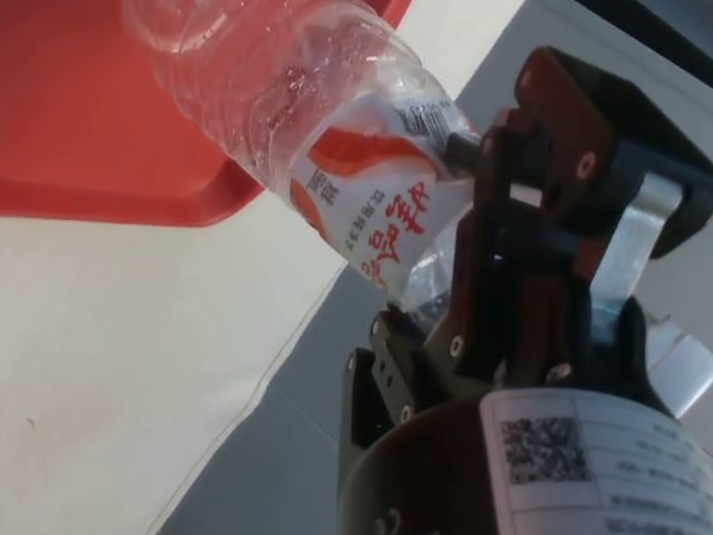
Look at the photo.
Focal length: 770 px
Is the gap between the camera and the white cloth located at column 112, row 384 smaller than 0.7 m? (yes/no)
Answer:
Yes.
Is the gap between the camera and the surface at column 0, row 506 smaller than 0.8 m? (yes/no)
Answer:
Yes.
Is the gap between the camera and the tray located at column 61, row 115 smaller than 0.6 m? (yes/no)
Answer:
Yes.
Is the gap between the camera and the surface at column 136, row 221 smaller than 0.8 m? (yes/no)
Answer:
Yes.
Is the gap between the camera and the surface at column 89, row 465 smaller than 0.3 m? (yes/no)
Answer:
No.
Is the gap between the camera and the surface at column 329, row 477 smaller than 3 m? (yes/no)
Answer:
Yes.
